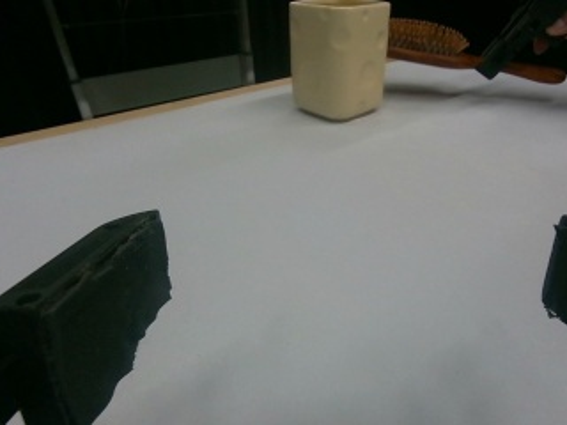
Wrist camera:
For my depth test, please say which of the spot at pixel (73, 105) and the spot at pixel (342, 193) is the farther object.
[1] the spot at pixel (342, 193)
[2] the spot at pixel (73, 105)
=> [2] the spot at pixel (73, 105)
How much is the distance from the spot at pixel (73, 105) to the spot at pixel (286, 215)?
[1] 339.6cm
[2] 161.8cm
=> [2] 161.8cm
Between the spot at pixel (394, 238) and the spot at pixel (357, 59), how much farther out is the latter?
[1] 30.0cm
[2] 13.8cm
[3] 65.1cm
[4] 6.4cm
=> [2] 13.8cm
